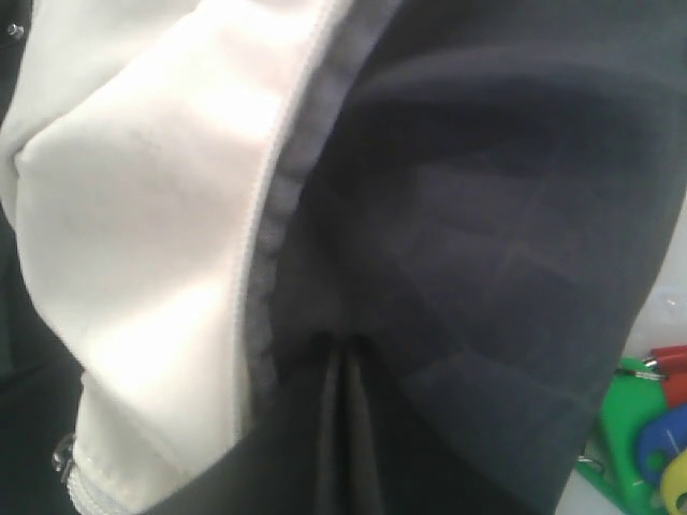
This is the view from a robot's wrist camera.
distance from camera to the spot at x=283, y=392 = 9 centimeters.
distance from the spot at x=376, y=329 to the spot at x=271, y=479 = 9 centimeters.
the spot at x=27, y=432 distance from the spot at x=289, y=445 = 33 centimeters.
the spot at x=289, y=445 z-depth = 7 centimeters.
